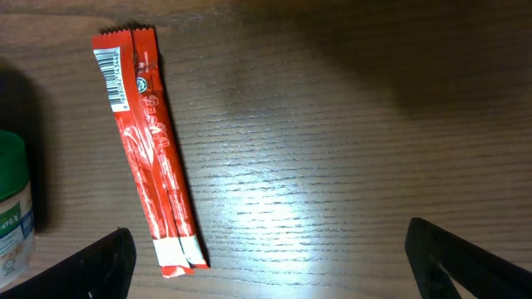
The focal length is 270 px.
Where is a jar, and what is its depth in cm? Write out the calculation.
Pixel: (17, 233)
Opposite edges: (17, 135), (17, 276)
Size in the image = 276 - 135 = 141 px
Real size ≈ 8.6 cm
Distance = focal length · real size / size in the image = 270 · 8.6 / 141 = 16.5 cm
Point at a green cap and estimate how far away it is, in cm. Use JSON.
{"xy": [13, 163], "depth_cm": 15.1}
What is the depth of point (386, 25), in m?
0.126
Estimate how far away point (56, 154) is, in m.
0.170
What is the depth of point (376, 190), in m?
0.153
